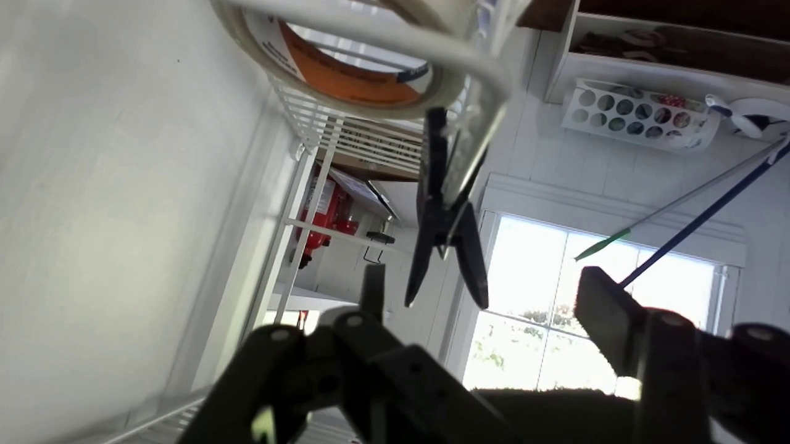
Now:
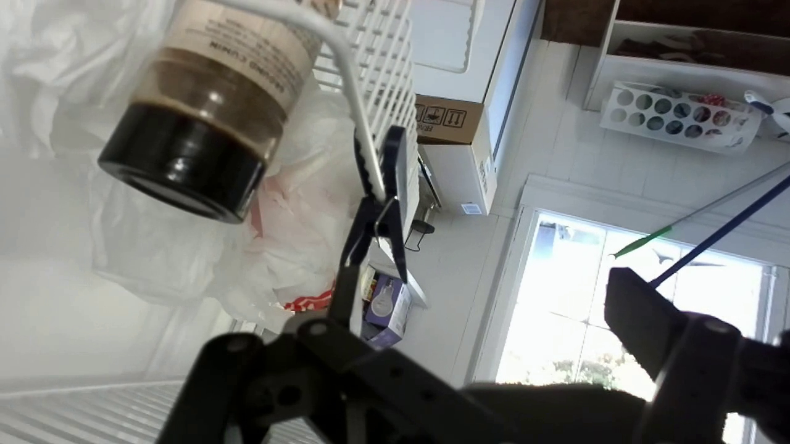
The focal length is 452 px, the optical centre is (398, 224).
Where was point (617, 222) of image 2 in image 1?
[578, 225]
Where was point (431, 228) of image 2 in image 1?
[391, 239]
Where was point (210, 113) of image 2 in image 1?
out of view
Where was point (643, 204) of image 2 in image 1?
[603, 205]
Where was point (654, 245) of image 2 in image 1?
[614, 247]
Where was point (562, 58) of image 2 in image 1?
[523, 45]
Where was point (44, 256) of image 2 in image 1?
out of view
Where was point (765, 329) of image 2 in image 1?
[714, 328]
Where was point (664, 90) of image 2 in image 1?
[626, 90]
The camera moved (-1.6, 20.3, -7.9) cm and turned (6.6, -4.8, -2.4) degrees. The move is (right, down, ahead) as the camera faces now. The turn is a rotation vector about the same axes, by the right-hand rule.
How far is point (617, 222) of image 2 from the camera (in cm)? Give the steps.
In image 1: (578, 225)
Lens distortion: small
Without the rotation = (578, 225) rotated by (-6.6, 4.8, 2.4) degrees = (624, 287)
Parallax in y = 287 - 222 = 65 px
Pixels from centre = 287 - 224 = 63 px
Depth = (focal length · move down - pixels from centre · move ahead) / parallax = (452 · 20.3 - 63 · (-7.9)) / 65 = (9175.6 - (-497.7)) / 65 = 9673.3 / 65 = 148.8 cm
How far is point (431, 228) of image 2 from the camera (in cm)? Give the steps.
In image 1: (391, 239)
Lens distortion: small
Without the rotation = (391, 239) rotated by (-6.6, 4.8, 2.4) degrees = (427, 292)
Parallax in y = 292 - 228 = 64 px
Pixels from centre = 292 - 224 = 68 px
Depth = (focal length · move down - pixels from centre · move ahead) / parallax = (452 · 20.3 - 68 · (-7.9)) / 64 = (9175.6 - (-537.2)) / 64 = 9712.8 / 64 = 151.8 cm
